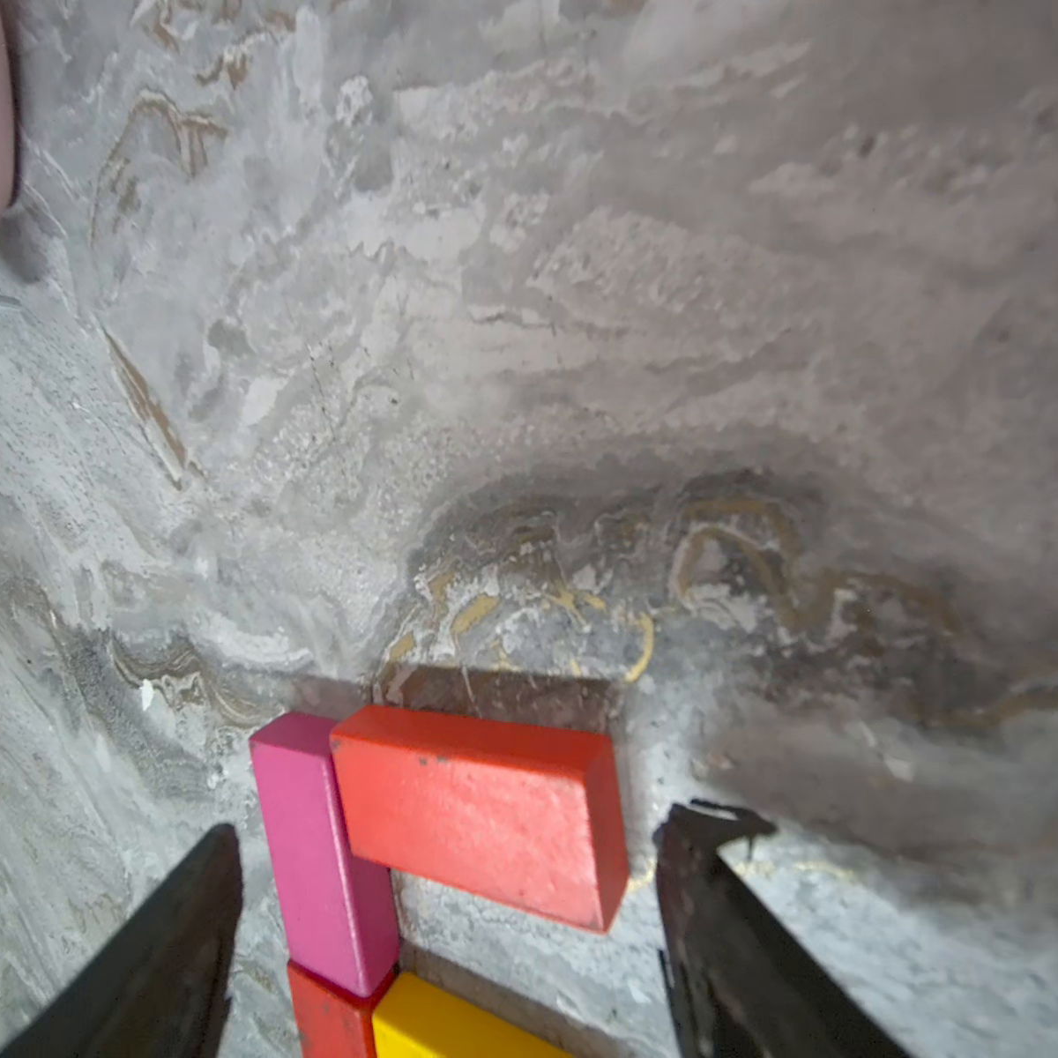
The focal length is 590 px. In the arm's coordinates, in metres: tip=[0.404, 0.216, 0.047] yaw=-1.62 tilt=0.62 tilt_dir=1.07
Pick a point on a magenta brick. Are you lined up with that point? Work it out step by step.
Magenta brick: at (331, 887)
Spot straight below the gripper: (514, 792)
Error right in the image ≈ -0.051 m
Error up in the image ≈ -0.046 m
Image right, in the arm's axes = (cos(yaw), sin(yaw)) = (cos(-1.62), sin(-1.62)) = (-0.049, -0.999)
Image up, in the arm's axes = (-sin(yaw), cos(yaw)) = (0.999, -0.049)
Move = error right · image right + error up · image up = -0.051 · (-0.049, -0.999) + (-0.046) · (0.999, -0.049) = (-0.043, 0.053) m
Target = tip + move = (0.404, 0.216) + (-0.043, 0.053) = (0.361, 0.269) m
Length of the move = √((-0.043)² + 0.053²) = 0.068 m
Lined up (within 0.02 m)? 0.068 ≥ 0.02, so no
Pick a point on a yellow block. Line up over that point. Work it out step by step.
Yellow block: at (426, 1023)
Spot straight below the gripper: (514, 792)
Error right in the image ≈ -0.026 m
Error up in the image ≈ -0.075 m
Image right, in the arm's axes = (cos(yaw), sin(yaw)) = (cos(-1.62), sin(-1.62)) = (-0.049, -0.999)
Image up, in the arm's axes = (-sin(yaw), cos(yaw)) = (0.999, -0.049)
Move = error right · image right + error up · image up = -0.026 · (-0.049, -0.999) + (-0.075) · (0.999, -0.049) = (-0.074, 0.030) m
Target = tip + move = (0.404, 0.216) + (-0.074, 0.030) = (0.330, 0.246) m
Length of the move = √((-0.074)² + 0.030²) = 0.080 m
Lined up before moving (within 0.02 m)? 0.080 ≥ 0.02, so no
